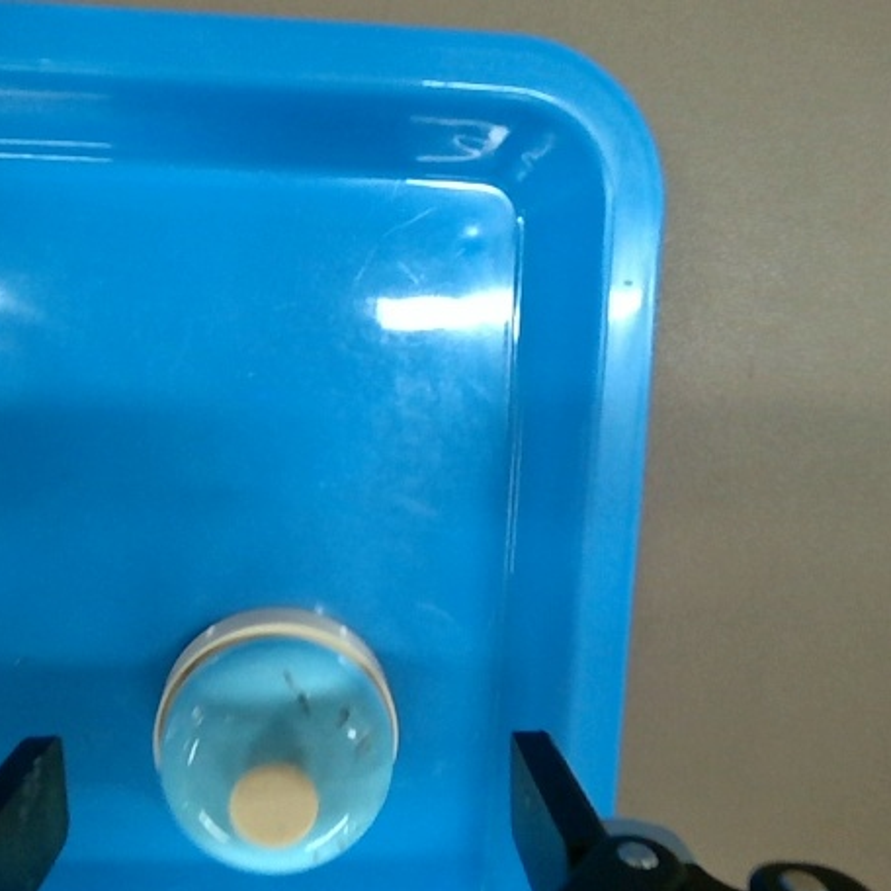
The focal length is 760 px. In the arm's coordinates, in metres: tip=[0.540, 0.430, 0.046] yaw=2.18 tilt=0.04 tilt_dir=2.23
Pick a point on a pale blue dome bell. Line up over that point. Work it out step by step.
Pale blue dome bell: at (278, 764)
Where the gripper would land: (287, 723)
Error right in the image ≈ -0.002 m
Error up in the image ≈ -0.008 m
Image right, in the arm's axes = (cos(yaw), sin(yaw)) = (cos(2.18), sin(2.18)) = (-0.572, 0.820)
Image up, in the arm's axes = (-sin(yaw), cos(yaw)) = (-0.820, -0.572)
Move = error right · image right + error up · image up = -0.002 · (-0.572, 0.820) + (-0.008) · (-0.820, -0.572) = (0.008, 0.003) m
Target = tip + move = (0.540, 0.430) + (0.008, 0.003) = (0.548, 0.433) m
Distance to move = √(0.008² + 0.003²) = 0.009 m
Lined up before moving (within 0.02 m)? 0.009 < 0.02, so yes
